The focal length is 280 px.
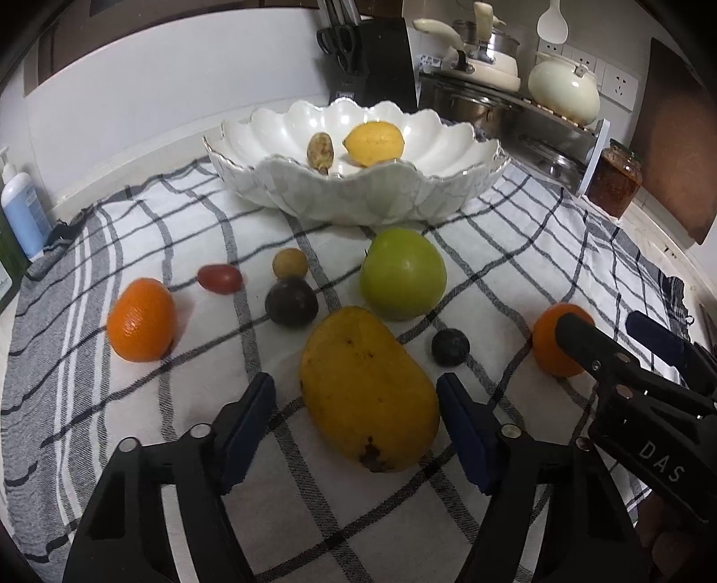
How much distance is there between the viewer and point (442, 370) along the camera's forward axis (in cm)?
13.7

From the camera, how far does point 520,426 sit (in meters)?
0.115

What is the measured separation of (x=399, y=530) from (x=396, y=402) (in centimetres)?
6.1

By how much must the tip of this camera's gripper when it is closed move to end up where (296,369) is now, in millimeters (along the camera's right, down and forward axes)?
(-29, -2, 2)

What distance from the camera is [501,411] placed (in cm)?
12.2

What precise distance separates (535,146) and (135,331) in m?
0.611

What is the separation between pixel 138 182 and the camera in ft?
0.905

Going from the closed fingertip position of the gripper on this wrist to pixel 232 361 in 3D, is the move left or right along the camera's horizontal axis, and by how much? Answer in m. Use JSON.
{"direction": "left", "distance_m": 0.064}

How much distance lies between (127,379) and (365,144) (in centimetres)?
28.3

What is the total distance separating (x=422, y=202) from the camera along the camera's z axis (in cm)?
16.7

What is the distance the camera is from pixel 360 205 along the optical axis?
0.532 ft

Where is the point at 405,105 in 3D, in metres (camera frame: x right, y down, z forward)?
(0.092, -0.361, 0.400)

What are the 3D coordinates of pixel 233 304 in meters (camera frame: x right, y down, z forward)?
(-0.075, 0.000, 0.157)

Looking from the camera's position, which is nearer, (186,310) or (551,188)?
(186,310)

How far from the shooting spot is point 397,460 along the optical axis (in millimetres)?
81

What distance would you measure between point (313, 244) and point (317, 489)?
0.159 meters

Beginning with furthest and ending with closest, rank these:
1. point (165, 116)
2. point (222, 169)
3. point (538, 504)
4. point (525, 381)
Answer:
point (165, 116), point (222, 169), point (525, 381), point (538, 504)

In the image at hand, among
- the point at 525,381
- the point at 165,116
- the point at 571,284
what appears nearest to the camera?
the point at 525,381

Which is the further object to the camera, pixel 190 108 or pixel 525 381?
pixel 190 108

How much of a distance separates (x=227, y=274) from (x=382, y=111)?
31.6cm

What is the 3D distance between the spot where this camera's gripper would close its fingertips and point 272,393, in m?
0.042

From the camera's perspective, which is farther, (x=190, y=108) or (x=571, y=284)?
(x=190, y=108)

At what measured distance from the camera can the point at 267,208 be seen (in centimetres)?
22.8

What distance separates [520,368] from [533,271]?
0.336 feet

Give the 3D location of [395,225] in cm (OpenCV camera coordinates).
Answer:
(3.2, -6.4, 21.7)

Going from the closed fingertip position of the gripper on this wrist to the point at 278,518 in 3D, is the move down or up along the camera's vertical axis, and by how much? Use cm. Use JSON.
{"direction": "down", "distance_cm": 5.4}

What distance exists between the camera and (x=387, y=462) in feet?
0.265
